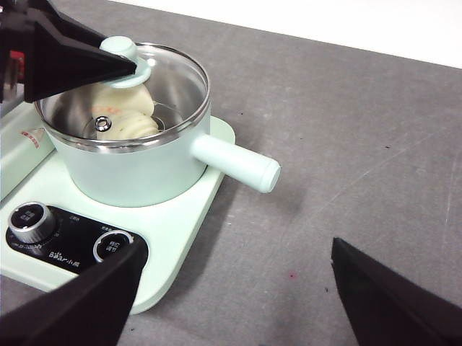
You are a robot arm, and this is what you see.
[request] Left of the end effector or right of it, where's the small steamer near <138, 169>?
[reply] I'd say left.
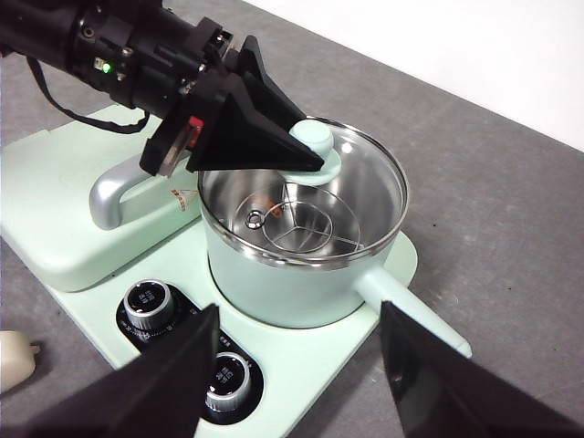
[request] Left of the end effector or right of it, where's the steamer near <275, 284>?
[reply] I'd say left.
